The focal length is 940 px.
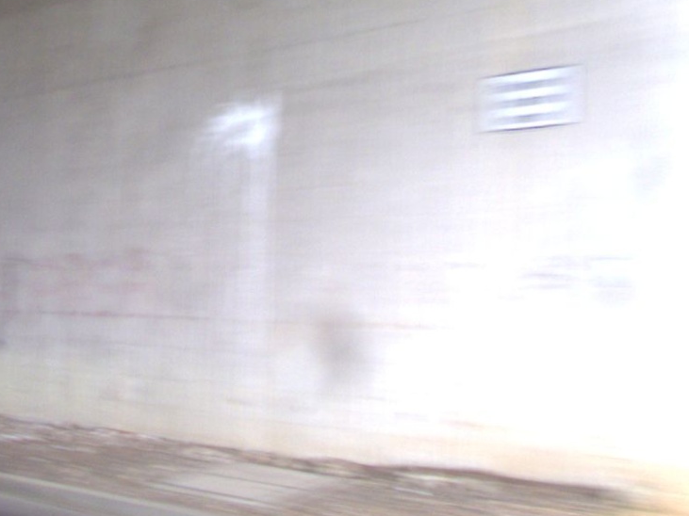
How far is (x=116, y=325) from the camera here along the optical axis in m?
9.36

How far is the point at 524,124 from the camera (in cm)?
738

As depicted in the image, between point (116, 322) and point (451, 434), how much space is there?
3.69 meters

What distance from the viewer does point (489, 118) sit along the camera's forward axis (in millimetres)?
7400

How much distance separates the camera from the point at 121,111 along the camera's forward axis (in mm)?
9480

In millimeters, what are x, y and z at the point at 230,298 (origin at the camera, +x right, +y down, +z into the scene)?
(-1064, 362, 8651)

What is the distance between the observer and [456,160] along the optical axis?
25.0 ft

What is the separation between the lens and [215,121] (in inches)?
348

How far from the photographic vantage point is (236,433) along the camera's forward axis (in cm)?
853

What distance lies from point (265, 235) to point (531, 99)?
2.52 m

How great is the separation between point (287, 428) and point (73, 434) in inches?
95.4

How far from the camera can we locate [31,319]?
10038 mm

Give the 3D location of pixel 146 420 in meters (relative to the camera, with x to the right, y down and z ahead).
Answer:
(-1.97, 1.57, 9.10)

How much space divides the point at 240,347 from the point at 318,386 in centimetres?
90

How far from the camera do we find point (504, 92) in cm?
748

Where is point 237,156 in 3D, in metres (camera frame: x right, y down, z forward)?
(-1.02, -0.92, 8.73)
